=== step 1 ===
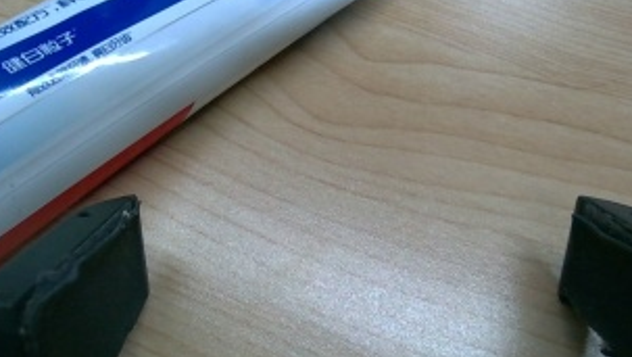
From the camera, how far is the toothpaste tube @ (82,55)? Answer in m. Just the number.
0.094
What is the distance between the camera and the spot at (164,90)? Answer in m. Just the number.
0.102
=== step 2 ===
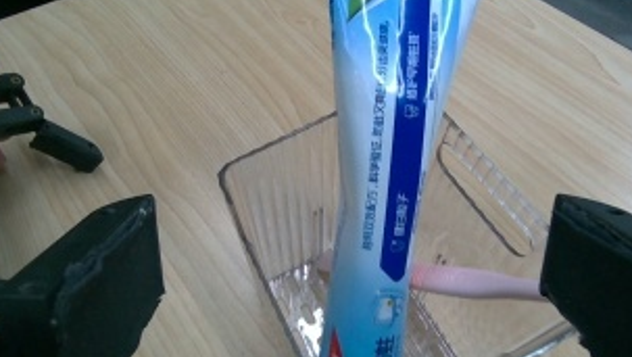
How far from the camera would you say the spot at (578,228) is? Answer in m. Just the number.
0.085
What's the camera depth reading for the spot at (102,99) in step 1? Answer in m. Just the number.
0.095
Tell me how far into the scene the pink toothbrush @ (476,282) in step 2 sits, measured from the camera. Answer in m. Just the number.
0.168
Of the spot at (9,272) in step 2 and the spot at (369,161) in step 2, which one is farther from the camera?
spot at (9,272) in step 2
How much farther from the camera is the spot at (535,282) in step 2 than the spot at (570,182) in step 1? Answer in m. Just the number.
0.041
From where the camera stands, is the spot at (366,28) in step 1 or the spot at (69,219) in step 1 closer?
spot at (69,219) in step 1
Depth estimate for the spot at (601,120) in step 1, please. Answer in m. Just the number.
0.121
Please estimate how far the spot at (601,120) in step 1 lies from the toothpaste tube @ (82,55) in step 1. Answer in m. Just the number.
0.128
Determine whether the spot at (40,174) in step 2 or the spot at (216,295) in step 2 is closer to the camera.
spot at (216,295) in step 2
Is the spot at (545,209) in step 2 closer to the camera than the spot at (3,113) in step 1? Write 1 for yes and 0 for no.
0
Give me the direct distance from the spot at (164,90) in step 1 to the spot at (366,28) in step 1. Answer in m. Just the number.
0.065
